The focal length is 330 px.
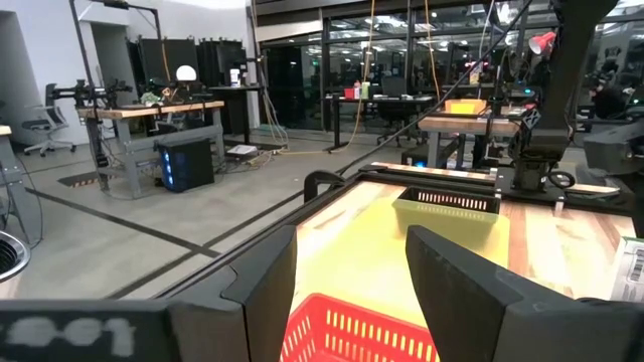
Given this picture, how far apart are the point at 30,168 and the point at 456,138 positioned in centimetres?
514.2

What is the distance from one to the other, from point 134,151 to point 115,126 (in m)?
0.295

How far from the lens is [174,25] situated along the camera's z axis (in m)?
4.303

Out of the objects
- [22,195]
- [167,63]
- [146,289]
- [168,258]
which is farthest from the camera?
[167,63]

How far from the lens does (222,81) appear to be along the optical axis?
4.264 meters

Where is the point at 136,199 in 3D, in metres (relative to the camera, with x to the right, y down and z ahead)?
(-1.831, 0.148, 3.156)

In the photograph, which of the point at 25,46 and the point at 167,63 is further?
the point at 25,46

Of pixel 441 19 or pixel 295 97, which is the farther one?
pixel 295 97

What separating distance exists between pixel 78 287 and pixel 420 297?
230.8 centimetres

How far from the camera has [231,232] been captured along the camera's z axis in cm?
245.8

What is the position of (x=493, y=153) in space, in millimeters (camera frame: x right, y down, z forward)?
(1112, -204, 2129)

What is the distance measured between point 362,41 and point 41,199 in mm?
4429

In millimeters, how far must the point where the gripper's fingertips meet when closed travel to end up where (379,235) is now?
425

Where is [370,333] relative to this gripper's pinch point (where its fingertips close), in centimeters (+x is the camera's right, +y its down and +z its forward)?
(2.9, 10.6, 16.3)

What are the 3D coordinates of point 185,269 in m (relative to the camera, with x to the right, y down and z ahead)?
(-0.845, 0.522, 1.978)

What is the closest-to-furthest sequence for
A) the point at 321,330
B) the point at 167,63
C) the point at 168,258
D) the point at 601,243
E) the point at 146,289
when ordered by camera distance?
1. the point at 321,330
2. the point at 601,243
3. the point at 146,289
4. the point at 168,258
5. the point at 167,63

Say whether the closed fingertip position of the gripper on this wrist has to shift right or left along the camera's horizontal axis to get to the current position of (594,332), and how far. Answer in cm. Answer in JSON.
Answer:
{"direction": "right", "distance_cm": 2.4}

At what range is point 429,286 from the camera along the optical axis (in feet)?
0.289

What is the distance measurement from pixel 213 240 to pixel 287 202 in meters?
0.867

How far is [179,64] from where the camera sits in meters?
3.376

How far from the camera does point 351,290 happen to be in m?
0.402

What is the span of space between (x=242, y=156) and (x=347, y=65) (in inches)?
86.22

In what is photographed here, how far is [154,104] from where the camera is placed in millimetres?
2953

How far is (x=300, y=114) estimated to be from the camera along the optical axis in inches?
222.69

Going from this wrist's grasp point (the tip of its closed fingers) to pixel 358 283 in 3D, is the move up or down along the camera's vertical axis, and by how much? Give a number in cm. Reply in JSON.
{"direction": "down", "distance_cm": 10.7}

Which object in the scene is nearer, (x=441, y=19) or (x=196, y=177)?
(x=196, y=177)

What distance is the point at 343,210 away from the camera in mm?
645
